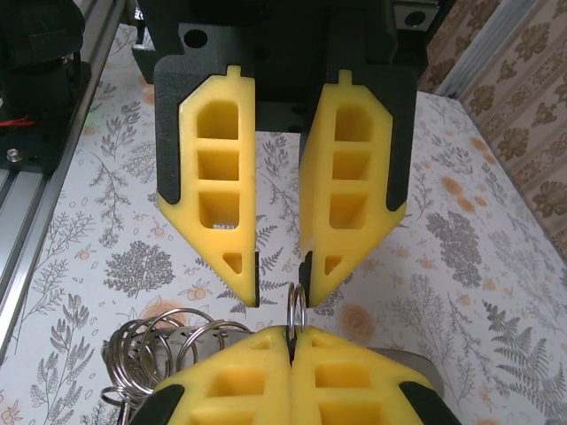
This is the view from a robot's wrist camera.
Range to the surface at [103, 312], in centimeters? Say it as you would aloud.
Thirty centimetres
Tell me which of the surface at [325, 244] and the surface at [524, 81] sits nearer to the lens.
The surface at [325, 244]
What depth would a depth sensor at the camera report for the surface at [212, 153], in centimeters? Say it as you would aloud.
Nine centimetres
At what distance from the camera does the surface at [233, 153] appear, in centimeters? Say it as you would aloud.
Nine centimetres
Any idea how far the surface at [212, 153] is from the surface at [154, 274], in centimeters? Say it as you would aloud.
Twenty-eight centimetres
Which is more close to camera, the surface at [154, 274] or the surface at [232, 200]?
The surface at [232, 200]
